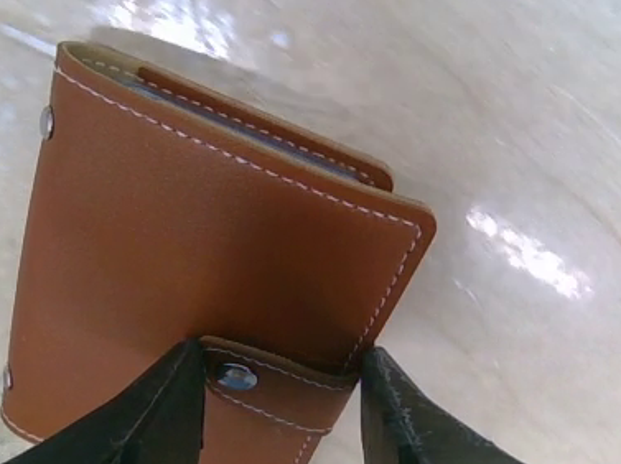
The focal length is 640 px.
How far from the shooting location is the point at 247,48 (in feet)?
0.421

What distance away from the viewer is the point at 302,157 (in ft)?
0.420

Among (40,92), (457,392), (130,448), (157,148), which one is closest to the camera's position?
(130,448)

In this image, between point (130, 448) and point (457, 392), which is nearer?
point (130, 448)

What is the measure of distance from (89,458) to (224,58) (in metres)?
0.081

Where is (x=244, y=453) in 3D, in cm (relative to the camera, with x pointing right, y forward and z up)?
(-1.6, 15.4, -5.4)

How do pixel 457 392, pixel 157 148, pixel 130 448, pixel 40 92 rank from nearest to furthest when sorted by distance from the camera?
pixel 130 448 < pixel 157 148 < pixel 40 92 < pixel 457 392

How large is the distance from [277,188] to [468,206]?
45 millimetres

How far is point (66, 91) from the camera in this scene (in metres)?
0.116

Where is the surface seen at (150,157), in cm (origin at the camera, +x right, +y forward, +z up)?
(-2.9, 11.8, 1.4)

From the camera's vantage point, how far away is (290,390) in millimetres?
137

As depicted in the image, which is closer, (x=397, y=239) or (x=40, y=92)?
(x=397, y=239)

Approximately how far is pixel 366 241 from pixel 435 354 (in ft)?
0.170

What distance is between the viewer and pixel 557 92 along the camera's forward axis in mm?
125

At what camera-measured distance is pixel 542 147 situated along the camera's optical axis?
0.130 meters

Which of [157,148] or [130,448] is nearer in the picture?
[130,448]

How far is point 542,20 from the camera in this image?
0.119 metres

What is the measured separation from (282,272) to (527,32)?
0.065 m

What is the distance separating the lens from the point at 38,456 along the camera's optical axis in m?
0.082

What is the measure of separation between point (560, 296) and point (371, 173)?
0.054 meters

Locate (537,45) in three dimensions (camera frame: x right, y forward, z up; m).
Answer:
(0.043, 0.121, 0.035)

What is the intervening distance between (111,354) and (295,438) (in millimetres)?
46

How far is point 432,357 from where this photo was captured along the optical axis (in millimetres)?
157
